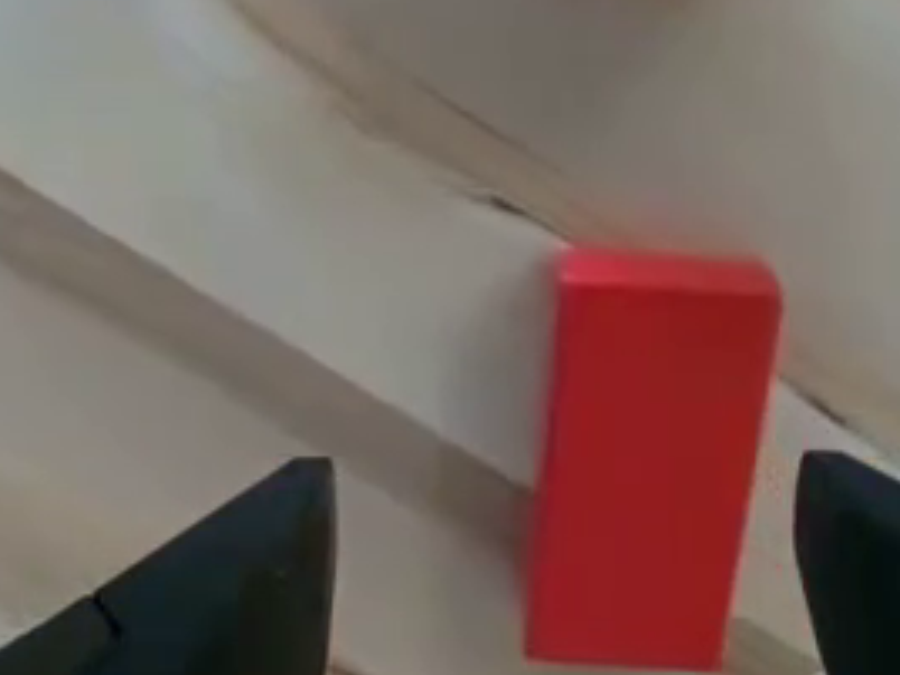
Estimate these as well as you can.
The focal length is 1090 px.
Give me the width of the orange-red block at [666, 313], please. A rough figure will do. Reply in plain English. The orange-red block at [666, 313]: about 29 millimeters.
What size is the orange-red block at [666, 313] along its longest edge? A rough figure will do. Reply in plain English. It comes to about 62 millimeters.
Give me the range from the camera to the orange-red block at [666, 313]. A rough figure will do. Reply in plain English. I'd estimate 145 millimeters.
